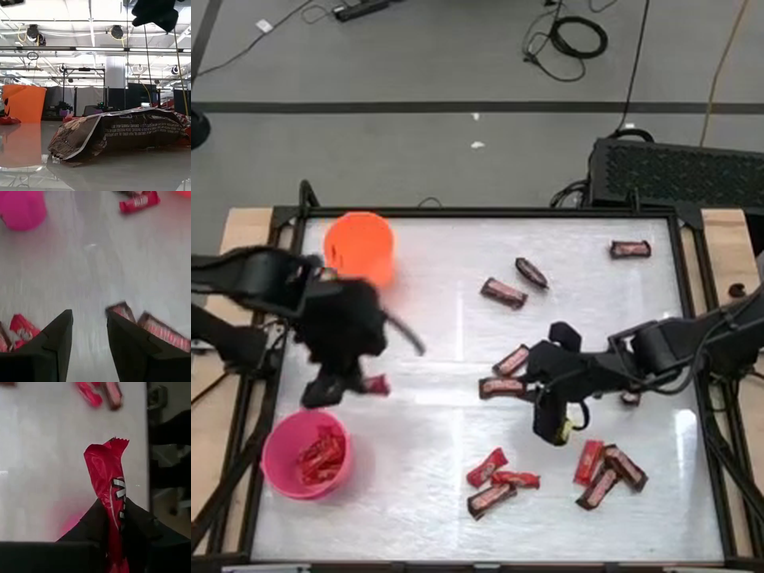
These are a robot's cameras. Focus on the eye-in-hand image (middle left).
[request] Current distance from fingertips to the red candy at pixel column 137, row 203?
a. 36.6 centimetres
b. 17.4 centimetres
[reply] a.
